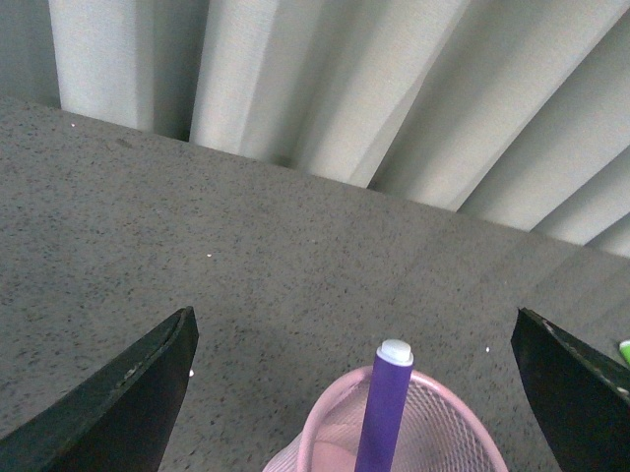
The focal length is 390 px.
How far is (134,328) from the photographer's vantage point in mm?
238

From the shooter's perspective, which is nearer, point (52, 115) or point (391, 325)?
point (391, 325)

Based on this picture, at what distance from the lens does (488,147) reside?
410 mm

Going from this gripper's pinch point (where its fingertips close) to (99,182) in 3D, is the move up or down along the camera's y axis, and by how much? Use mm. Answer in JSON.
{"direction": "up", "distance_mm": 68}

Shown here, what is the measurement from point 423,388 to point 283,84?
29.1cm

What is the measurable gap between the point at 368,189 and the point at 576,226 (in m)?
0.309

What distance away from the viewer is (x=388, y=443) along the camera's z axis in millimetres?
152

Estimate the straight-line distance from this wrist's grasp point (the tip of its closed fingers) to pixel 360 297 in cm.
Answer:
23.0

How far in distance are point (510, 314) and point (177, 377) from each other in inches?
15.20

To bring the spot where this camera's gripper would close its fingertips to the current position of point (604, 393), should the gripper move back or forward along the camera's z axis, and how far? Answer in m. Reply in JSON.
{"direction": "back", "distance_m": 0.030}

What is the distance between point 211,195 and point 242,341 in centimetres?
14.4

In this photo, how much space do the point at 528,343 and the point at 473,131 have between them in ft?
1.178

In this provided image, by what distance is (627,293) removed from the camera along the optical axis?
20.70 inches

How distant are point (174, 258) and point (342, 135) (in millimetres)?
208

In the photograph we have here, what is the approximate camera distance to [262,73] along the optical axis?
0.333m

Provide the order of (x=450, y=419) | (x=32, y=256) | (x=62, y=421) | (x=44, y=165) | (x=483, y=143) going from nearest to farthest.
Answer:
1. (x=62, y=421)
2. (x=450, y=419)
3. (x=32, y=256)
4. (x=44, y=165)
5. (x=483, y=143)

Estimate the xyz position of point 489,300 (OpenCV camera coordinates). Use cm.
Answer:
(17.7, 6.0, 39.6)

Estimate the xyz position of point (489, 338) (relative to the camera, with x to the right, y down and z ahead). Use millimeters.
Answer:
(160, 89, 357)

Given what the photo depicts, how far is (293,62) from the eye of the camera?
0.347m

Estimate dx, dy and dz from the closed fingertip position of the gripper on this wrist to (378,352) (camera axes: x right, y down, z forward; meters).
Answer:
(0.016, 0.021, 0.050)

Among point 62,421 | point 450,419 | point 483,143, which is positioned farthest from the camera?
point 483,143

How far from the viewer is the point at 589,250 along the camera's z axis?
0.569 metres

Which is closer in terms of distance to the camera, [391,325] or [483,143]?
[391,325]

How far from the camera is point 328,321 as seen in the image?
0.980 ft

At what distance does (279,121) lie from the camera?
0.396 metres

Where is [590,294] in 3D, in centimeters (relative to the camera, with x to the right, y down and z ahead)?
(34.4, 6.6, 48.6)

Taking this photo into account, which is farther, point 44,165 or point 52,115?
point 52,115
